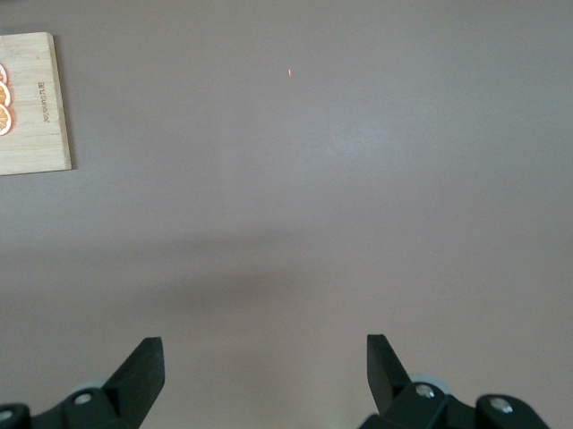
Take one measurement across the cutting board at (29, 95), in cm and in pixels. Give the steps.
Physical size ≈ 24.1 cm
Edge pixels: (25, 33), (35, 172)
Size in the image = sqrt((35 - 25)^2 + (172 - 33)^2) = 139 px
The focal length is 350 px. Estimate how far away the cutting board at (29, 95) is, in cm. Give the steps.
Distance from the camera = focal length * physical size / size in the image = 350 * 24.1 / 139 = 60.7 cm
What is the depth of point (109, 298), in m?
0.661
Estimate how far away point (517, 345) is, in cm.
65.2
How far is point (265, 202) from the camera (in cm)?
63.5
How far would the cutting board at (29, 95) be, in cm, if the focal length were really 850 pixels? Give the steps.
Distance from the camera = focal length * physical size / size in the image = 850 * 24.1 / 139 = 147.4 cm
